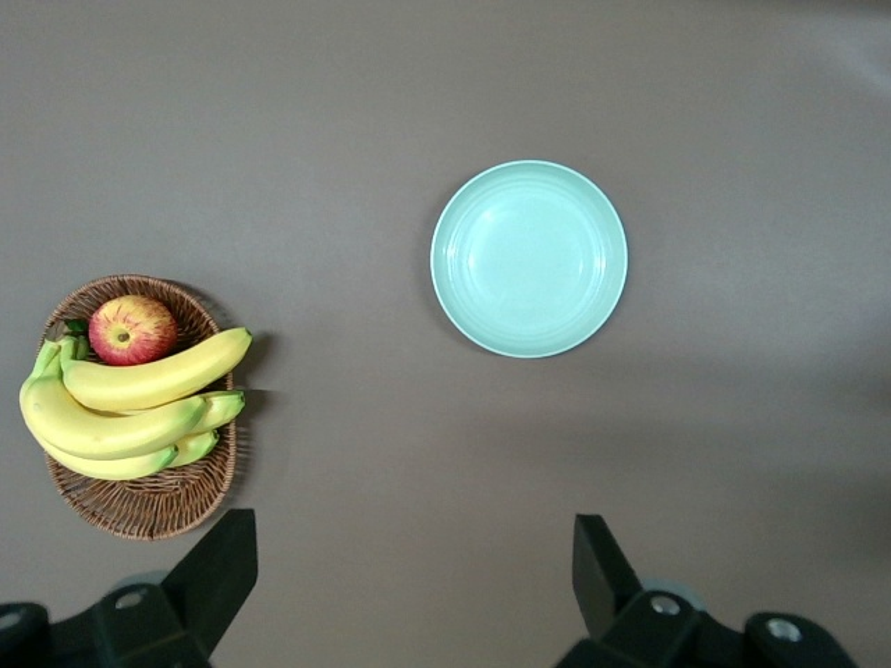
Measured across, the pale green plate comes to 20 cm.
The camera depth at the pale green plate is 56 cm.
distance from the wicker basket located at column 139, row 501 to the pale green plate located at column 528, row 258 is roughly 49 cm
